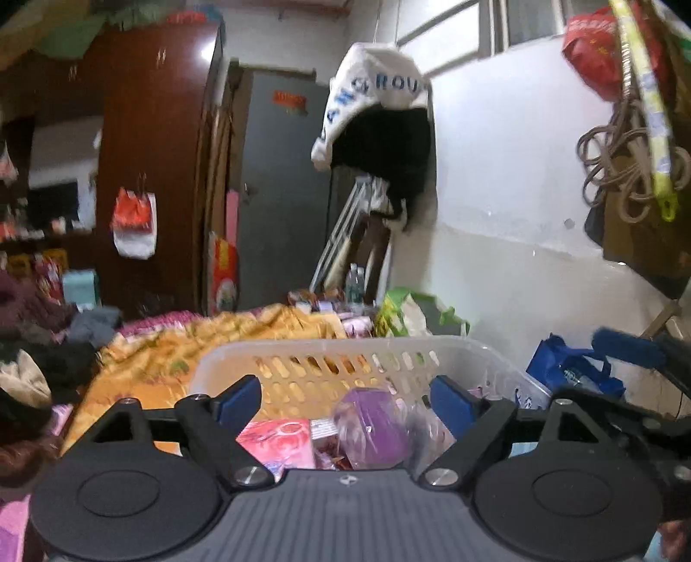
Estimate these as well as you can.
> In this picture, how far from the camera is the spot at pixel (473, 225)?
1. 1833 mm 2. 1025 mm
2
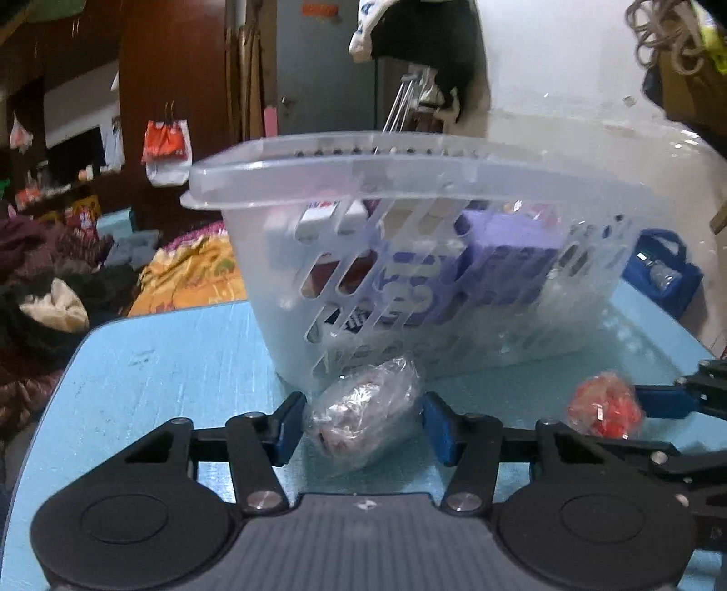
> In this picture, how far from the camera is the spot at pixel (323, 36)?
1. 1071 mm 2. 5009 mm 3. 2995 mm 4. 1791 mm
4
